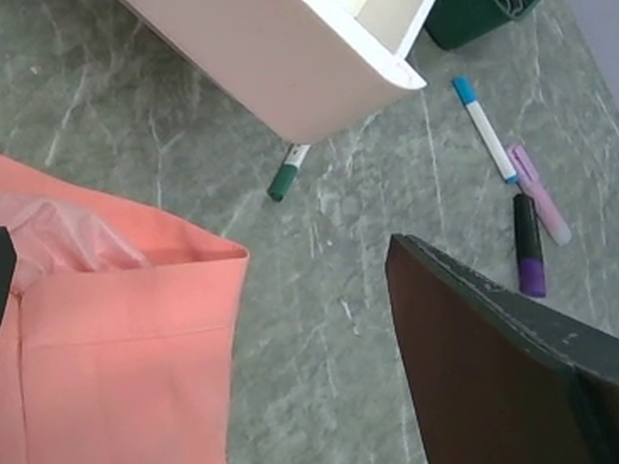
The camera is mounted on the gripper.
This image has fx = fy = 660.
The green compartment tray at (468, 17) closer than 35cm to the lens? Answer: no
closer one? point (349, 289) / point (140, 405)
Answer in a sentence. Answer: That would be point (140, 405).
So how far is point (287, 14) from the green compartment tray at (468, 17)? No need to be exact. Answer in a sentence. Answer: It's about 45cm.
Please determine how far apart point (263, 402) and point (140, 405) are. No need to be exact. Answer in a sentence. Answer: The distance is about 11cm.
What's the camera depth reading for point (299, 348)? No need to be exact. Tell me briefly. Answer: Close to 49cm.
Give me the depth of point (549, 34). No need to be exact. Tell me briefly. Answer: 87cm.
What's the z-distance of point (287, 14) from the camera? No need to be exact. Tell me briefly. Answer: Close to 26cm.
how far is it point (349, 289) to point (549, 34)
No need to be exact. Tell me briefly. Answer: Close to 53cm.
